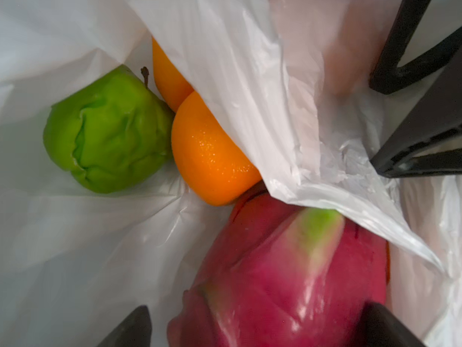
Question: How far forward of the tool tip is the bumpy green fruit at (109, 131), along the tool axis? Round it.
Answer: Roughly 5 cm

Question: Looking at the image, how far left or right of the fingertips is the magenta dragon fruit at (287, 275)? Round it.
Answer: 1 cm right

Question: Before grasping the bumpy green fruit at (109, 131), what lateral and vertical alignment move is needed? Round it.
Answer: 7 cm left and 5 cm up

Question: How far does the magenta dragon fruit at (287, 275) lie from the point of view of this shot? Round it.
Answer: Roughly 9 cm

